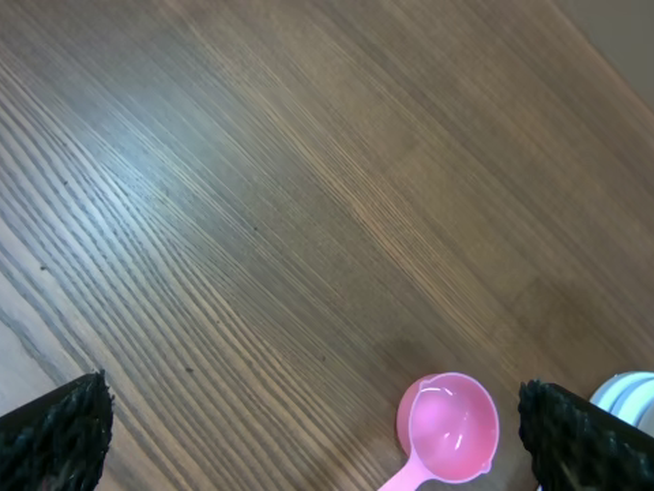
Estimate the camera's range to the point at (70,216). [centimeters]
About 30.3 centimeters.
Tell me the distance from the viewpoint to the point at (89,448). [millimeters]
The camera is 88 millimeters from the point at (89,448).
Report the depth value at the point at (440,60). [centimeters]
About 43.6 centimeters.
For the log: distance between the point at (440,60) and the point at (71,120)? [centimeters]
Looks like 33.3 centimeters.
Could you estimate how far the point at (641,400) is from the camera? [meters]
Roughly 0.355 meters.
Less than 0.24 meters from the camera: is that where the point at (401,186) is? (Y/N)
N
